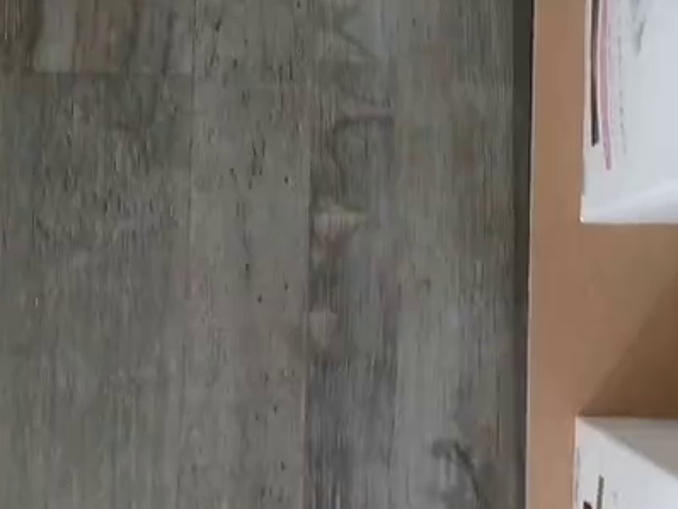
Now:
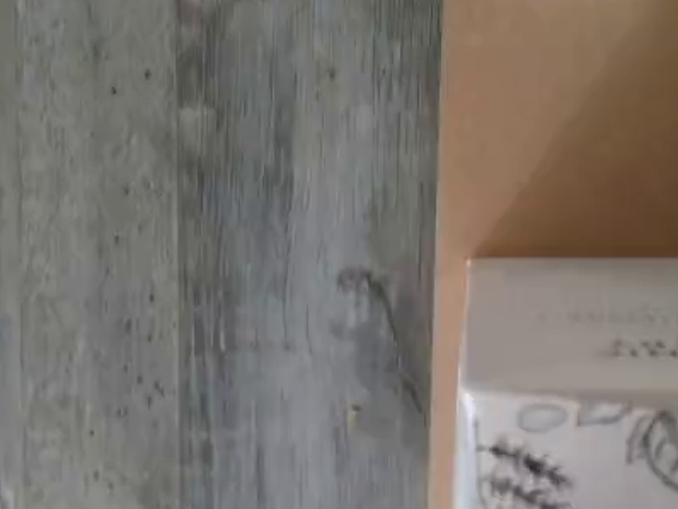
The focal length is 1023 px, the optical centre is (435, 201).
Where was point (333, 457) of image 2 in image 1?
out of view
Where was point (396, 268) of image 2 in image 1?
[478, 439]
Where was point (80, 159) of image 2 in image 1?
[231, 353]
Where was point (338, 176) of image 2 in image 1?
[432, 365]
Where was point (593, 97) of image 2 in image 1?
[643, 308]
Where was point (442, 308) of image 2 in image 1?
[533, 470]
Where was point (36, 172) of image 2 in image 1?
[196, 364]
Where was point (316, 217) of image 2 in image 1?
[414, 398]
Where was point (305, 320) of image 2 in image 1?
[405, 484]
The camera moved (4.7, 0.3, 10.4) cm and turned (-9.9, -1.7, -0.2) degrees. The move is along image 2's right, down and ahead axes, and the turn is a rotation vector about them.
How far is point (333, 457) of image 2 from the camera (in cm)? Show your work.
In image 1: out of view, so can't triangulate
Depth by eye: about 37.5 cm
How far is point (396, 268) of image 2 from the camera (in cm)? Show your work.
In image 1: (478, 439)
Lens distortion: small
Without the rotation = (478, 439) rotated by (9.9, 1.7, 0.2) degrees = (507, 259)
Disparity in x = 507 - 396 = 111 px
Pixels from centre = 507 - 435 = 72 px
Depth = (focal length * move right - pixels from centre * move ahead) / disparity = (1023 * 4.7 - 72 * 10.4) / 111 = (4808.1 - 748.8) / 111 = 4059.3 / 111 = 36.6 cm
